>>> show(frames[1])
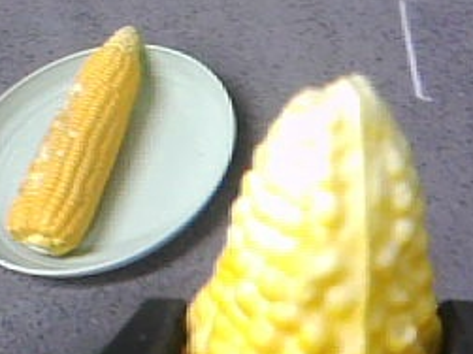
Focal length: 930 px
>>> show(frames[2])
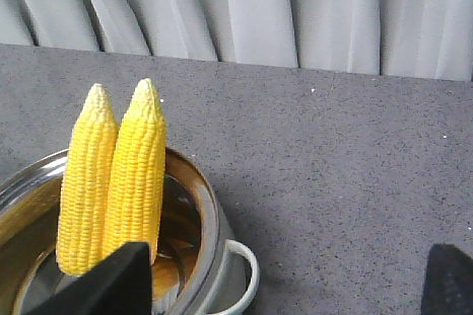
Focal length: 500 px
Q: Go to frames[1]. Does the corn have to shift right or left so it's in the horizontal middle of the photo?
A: Right.
